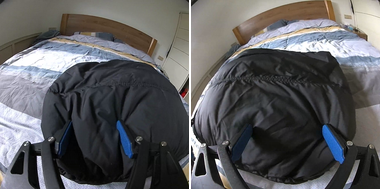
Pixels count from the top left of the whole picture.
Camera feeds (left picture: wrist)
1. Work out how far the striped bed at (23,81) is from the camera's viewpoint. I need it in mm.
270 mm
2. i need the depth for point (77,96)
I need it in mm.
151 mm
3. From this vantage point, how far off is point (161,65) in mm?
1563 mm
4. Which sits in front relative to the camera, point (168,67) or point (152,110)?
Point (152,110)
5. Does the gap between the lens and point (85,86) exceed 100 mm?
Yes
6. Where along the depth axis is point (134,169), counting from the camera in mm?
39 mm
